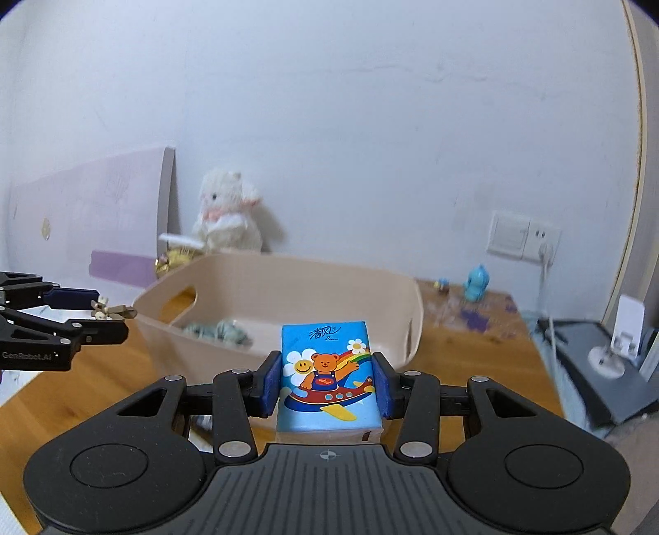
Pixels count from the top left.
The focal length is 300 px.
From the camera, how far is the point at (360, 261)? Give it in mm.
695 millimeters
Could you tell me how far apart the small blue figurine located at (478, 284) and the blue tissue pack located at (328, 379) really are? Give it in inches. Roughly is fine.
21 inches
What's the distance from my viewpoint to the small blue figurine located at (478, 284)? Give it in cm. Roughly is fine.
56 centimeters
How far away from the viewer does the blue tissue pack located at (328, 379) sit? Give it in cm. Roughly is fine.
12 centimeters
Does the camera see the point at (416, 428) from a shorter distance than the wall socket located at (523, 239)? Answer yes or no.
yes
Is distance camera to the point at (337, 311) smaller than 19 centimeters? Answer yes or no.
no
